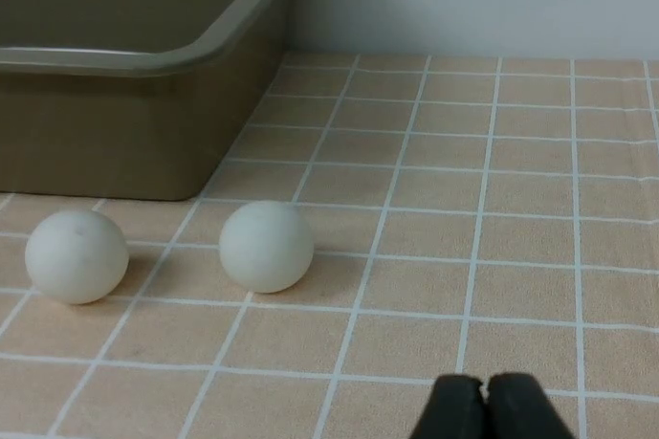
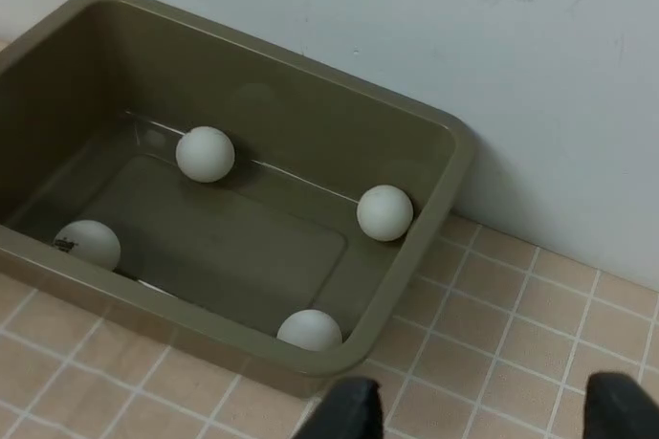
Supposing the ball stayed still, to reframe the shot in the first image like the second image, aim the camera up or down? down
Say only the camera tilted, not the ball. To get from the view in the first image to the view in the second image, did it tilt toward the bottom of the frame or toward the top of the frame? toward the bottom of the frame
